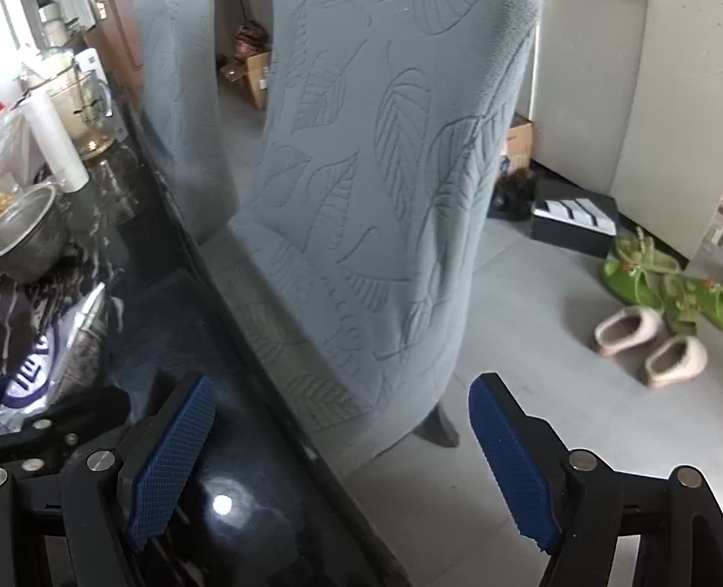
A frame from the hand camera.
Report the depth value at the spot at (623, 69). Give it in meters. The spot at (623, 69) sits about 0.896 m away.
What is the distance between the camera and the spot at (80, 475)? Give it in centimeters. Around 6.5 cm.
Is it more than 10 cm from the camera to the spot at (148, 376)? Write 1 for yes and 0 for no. 1
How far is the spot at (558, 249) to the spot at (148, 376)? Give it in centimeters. ~129.0 cm
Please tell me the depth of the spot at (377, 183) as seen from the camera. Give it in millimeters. Looks like 414 mm.
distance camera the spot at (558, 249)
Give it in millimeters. 1228 mm or so.
